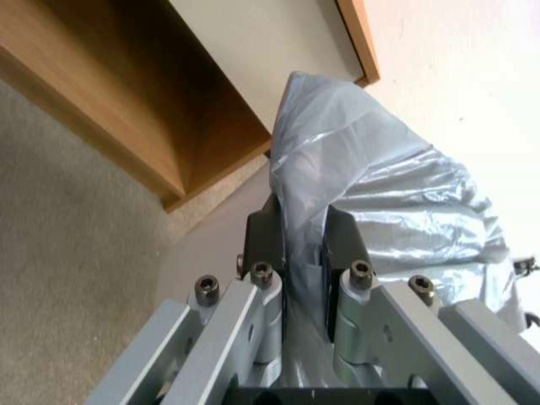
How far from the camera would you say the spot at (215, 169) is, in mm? 490 mm
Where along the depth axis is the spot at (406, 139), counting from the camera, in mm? 148 mm
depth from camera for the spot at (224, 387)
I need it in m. 0.066 m
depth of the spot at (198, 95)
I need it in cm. 62.7 cm
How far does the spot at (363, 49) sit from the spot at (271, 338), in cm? 27.7 cm
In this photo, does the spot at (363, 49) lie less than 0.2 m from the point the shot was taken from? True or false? false
